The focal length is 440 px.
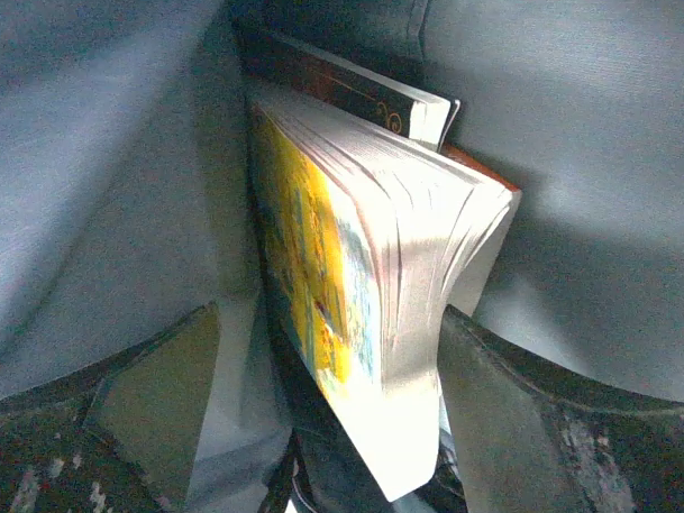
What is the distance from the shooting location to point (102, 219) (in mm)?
115

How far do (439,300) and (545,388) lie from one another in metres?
0.05

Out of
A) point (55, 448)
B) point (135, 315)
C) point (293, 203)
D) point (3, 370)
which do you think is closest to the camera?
point (55, 448)

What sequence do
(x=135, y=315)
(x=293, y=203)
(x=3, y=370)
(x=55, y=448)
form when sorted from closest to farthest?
(x=55, y=448) < (x=3, y=370) < (x=135, y=315) < (x=293, y=203)

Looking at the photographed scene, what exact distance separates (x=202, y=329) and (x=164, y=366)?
0.093 feet

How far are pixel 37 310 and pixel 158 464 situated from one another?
46mm

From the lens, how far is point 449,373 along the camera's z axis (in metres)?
0.12

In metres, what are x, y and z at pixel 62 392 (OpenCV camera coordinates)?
(-0.051, 0.025, 0.079)

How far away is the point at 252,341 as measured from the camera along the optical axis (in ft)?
0.63

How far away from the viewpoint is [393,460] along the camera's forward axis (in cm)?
14.9

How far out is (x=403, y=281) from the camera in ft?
0.38

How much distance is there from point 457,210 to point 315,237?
4.7 centimetres

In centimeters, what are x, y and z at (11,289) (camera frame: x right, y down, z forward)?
(-7.2, 0.7, 9.5)

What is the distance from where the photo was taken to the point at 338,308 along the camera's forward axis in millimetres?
140

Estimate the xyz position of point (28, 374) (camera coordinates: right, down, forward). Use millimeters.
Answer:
(-73, 27, 101)

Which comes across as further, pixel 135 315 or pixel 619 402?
pixel 135 315

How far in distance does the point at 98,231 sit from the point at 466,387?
0.334 feet

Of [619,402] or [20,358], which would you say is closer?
[619,402]

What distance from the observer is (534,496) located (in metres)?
0.07

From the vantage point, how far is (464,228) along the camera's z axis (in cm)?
11.5

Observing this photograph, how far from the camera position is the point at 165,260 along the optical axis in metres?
0.14

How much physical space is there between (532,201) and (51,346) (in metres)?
0.15

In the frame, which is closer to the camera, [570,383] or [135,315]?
[570,383]
